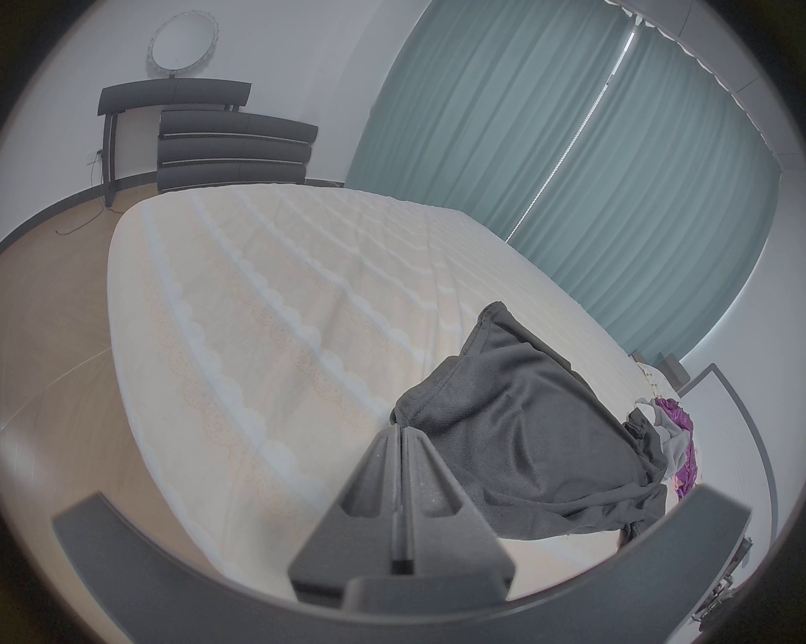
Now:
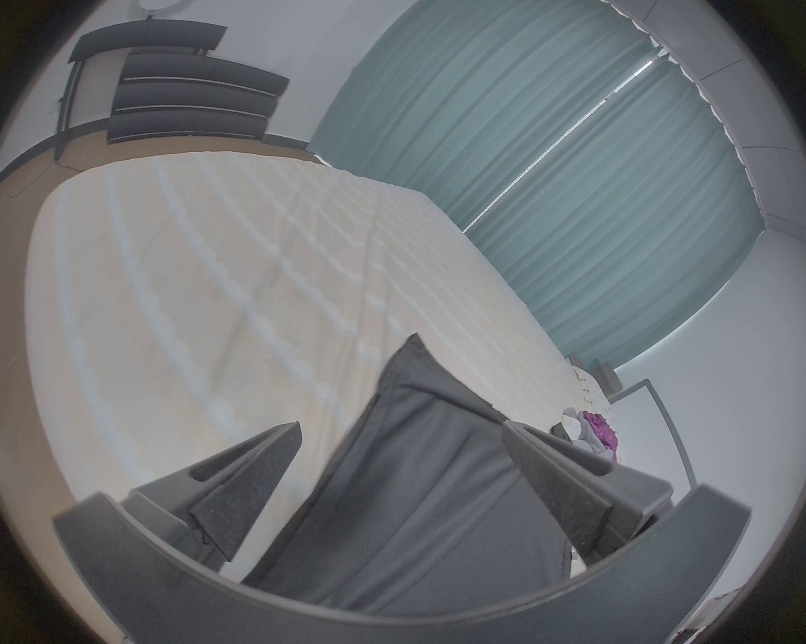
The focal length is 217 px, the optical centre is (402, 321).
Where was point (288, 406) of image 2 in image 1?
[390, 363]
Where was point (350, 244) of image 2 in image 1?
[414, 248]
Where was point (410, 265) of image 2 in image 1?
[467, 265]
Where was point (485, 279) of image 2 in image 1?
[536, 280]
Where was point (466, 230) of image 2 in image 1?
[508, 240]
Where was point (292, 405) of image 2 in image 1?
[394, 362]
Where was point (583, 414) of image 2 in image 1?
[655, 400]
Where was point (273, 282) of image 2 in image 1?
[361, 272]
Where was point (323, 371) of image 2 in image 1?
[416, 338]
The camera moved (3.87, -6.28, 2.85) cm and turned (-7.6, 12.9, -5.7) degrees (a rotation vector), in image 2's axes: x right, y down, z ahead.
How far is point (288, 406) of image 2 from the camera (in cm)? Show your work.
In image 1: (390, 363)
Lens distortion: too large to triangulate
Depth by eye: about 16.3 cm
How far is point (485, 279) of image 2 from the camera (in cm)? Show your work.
In image 1: (536, 280)
Lens distortion: too large to triangulate
Depth by eye: about 86.4 cm
